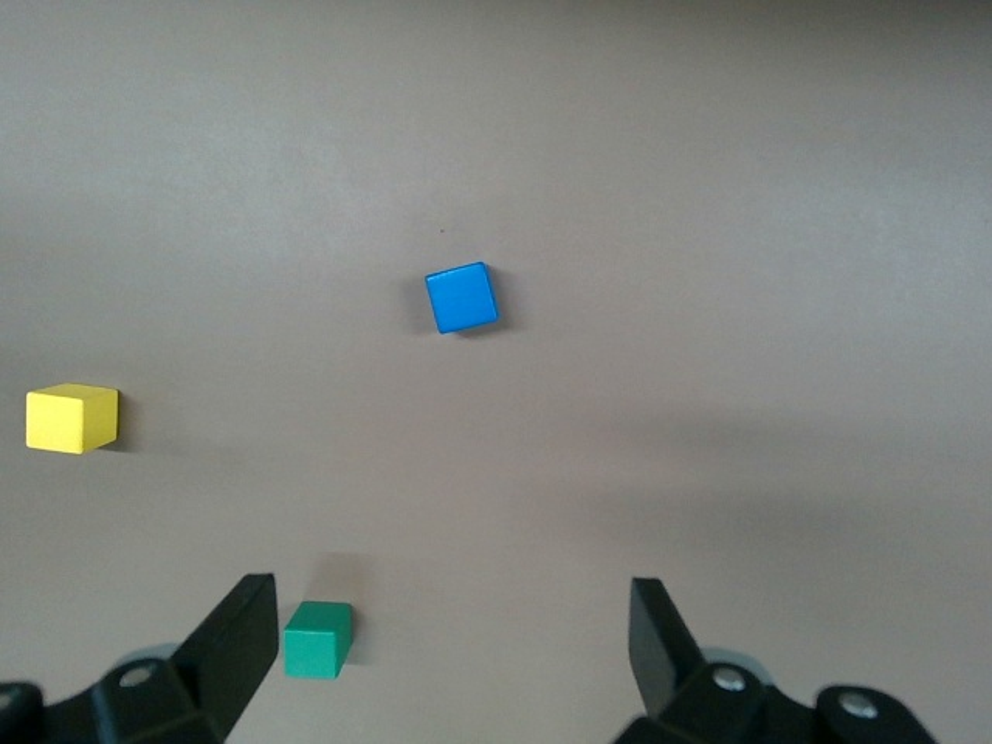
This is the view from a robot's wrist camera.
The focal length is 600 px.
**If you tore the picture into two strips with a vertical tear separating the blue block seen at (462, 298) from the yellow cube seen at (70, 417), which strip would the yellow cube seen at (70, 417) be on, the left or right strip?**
left

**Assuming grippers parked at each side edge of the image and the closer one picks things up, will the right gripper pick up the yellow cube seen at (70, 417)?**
no

